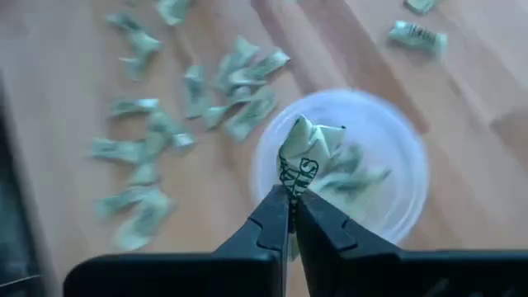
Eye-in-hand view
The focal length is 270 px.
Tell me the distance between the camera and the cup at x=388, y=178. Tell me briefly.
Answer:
Estimated at 239 millimeters.
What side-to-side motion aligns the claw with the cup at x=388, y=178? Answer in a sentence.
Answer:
That's 96 millimeters right.
